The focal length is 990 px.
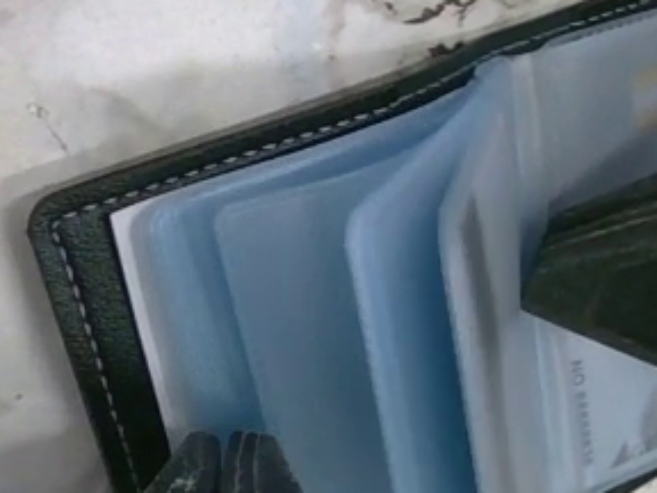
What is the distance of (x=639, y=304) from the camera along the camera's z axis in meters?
0.164

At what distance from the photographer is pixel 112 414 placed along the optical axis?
0.475ft

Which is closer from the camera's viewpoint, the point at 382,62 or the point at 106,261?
the point at 106,261

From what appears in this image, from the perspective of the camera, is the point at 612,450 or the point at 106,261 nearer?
the point at 106,261

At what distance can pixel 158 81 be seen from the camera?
0.142 metres

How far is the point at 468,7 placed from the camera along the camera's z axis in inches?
6.54

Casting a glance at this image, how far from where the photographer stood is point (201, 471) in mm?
121

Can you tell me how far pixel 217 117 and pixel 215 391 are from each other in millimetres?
41

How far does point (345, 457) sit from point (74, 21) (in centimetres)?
8.0

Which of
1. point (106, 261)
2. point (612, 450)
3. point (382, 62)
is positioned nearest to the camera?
point (106, 261)

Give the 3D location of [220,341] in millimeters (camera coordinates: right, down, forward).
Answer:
(-17, 15, 149)

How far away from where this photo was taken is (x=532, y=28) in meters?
0.172

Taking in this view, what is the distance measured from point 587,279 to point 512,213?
1.7cm

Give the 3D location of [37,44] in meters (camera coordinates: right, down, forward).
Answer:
(-0.039, -0.027, 0.132)

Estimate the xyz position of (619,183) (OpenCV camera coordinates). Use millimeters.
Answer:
(53, -11, 186)

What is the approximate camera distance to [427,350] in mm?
160

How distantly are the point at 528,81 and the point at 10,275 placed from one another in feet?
0.298

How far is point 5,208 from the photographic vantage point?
13.5cm

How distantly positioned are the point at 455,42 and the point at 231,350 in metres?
0.063

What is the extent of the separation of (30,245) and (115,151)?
0.018 m

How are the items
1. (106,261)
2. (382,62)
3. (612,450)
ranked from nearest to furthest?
(106,261) → (382,62) → (612,450)

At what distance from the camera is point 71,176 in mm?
138
